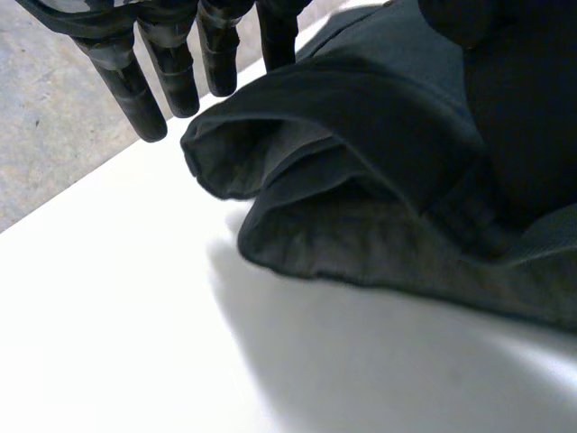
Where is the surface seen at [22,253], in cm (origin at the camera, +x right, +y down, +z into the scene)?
(-36.4, 4.7, 47.9)

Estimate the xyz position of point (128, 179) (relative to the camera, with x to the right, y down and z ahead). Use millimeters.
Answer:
(-237, -58, 519)

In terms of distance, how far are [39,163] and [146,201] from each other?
0.213m

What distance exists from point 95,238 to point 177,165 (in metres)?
0.149

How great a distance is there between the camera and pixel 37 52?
496mm

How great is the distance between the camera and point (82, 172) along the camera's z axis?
57.1 centimetres

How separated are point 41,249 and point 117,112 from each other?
0.240 meters

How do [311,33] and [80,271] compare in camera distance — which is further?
[311,33]

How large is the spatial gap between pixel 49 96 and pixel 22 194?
15.8 cm

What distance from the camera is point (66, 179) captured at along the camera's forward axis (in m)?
0.565

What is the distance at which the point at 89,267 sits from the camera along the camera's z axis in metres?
0.424

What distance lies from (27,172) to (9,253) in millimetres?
131

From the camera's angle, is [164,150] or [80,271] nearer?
[80,271]

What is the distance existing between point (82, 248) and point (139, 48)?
322 millimetres

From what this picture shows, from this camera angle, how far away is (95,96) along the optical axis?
0.545 m

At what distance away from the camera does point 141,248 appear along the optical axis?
42.1 cm

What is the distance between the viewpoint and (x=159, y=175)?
1.669 feet

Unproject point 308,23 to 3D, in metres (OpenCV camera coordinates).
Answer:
(0.036, -0.367, 0.659)

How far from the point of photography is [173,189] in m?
0.482

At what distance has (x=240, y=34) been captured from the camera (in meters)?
0.613
